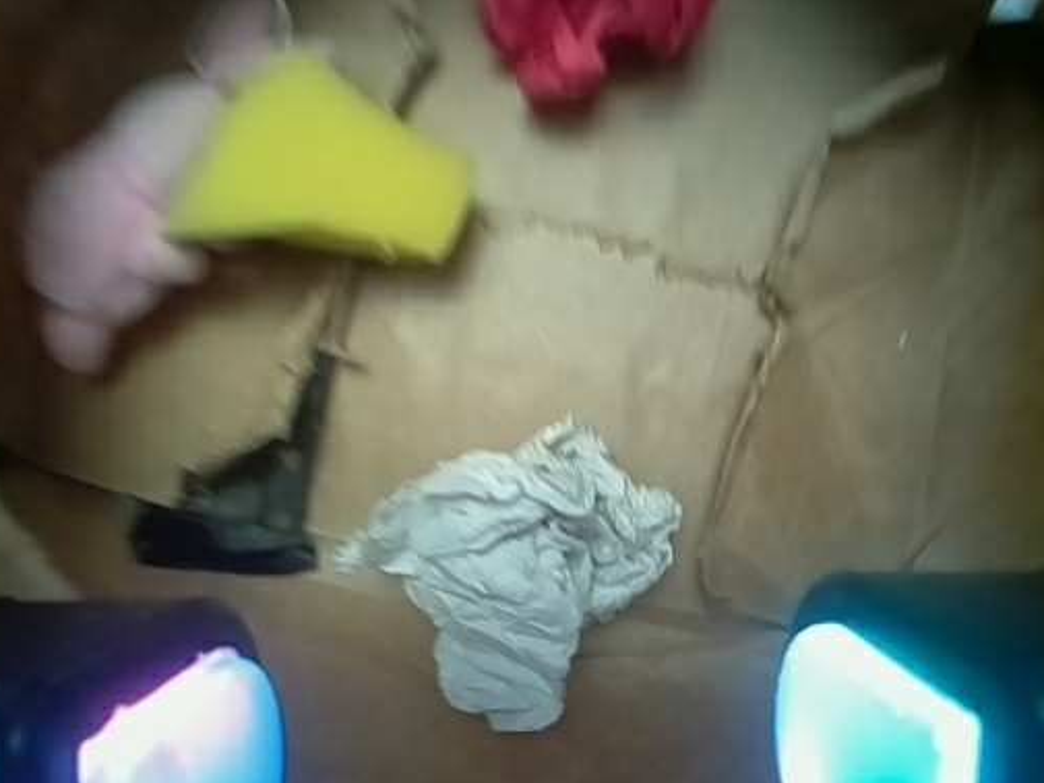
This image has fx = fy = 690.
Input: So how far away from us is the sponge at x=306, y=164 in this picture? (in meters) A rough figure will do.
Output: 0.13
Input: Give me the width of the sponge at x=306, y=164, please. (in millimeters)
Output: 35
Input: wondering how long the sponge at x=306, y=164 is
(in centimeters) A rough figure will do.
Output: 5
